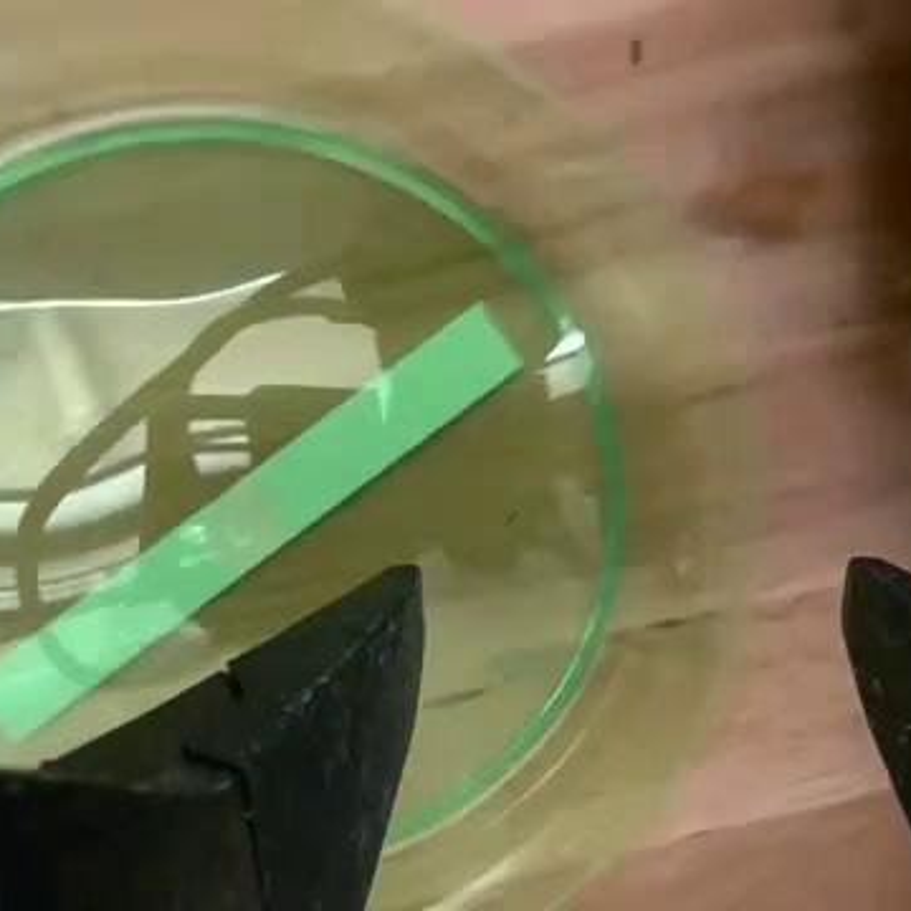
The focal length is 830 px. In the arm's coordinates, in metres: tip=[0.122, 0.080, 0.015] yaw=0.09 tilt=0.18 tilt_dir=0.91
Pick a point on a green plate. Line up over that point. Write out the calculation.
Green plate: pixel (216, 482)
Where the gripper would land: (599, 519)
Offset right in the image ≈ -0.062 m
Offset up in the image ≈ 0.009 m
Image right, in the arm's axes = (cos(yaw), sin(yaw)) = (cos(0.09), sin(0.09)) = (0.996, 0.090)
Image up, in the arm's axes = (-sin(yaw), cos(yaw)) = (-0.090, 0.996)
Move = offset right × image right + offset up × image up = -0.062 × (0.996, 0.090) + 0.009 × (-0.090, 0.996) = (-0.063, 0.003) m
Goal = tip + move = (0.122, 0.080) + (-0.063, 0.003) = (0.059, 0.083) m
Length of the move = √((-0.063)² + 0.003²) = 0.063 m
Lined up before moving (within 0.02 m)? 0.063 ≥ 0.02, so no
